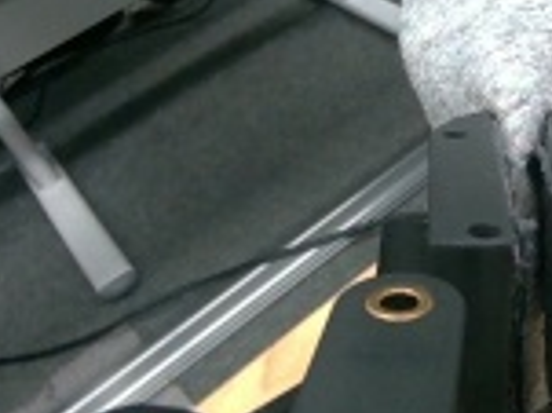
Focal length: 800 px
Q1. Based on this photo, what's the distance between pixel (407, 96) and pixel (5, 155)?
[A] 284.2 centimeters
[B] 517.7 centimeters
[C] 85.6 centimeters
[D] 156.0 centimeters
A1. [C] 85.6 centimeters

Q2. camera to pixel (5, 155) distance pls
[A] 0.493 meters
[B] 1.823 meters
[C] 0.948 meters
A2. [B] 1.823 meters

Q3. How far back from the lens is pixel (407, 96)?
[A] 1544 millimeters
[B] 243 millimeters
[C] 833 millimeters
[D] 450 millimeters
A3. [A] 1544 millimeters

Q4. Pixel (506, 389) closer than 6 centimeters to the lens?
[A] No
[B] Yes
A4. [A] No

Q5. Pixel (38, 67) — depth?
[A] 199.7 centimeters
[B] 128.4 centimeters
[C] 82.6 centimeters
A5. [A] 199.7 centimeters

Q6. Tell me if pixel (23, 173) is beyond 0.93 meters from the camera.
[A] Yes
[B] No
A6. [A] Yes

